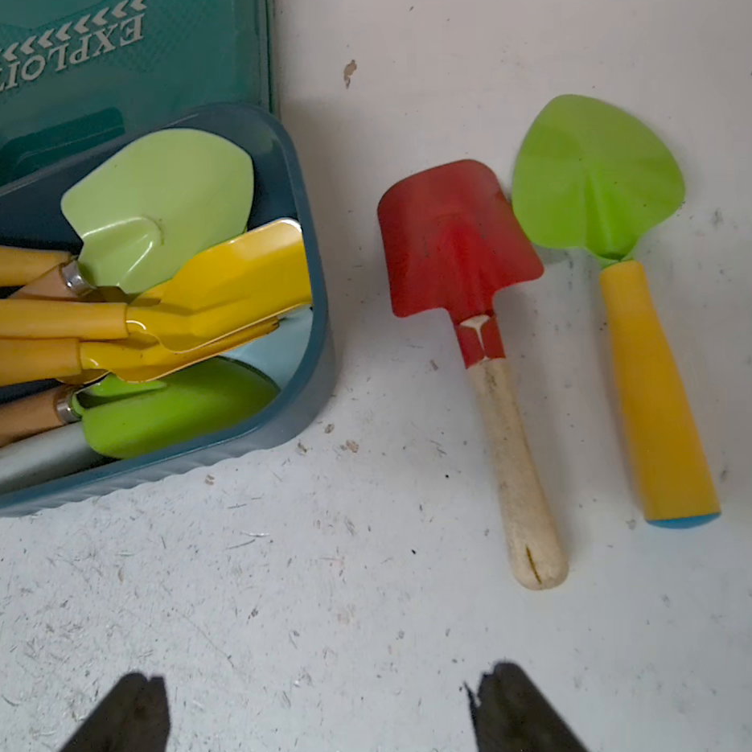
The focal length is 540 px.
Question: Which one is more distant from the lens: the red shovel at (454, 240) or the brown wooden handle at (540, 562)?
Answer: The red shovel.

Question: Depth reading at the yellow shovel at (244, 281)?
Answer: About 276 mm.

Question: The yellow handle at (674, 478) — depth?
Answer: About 207 mm.

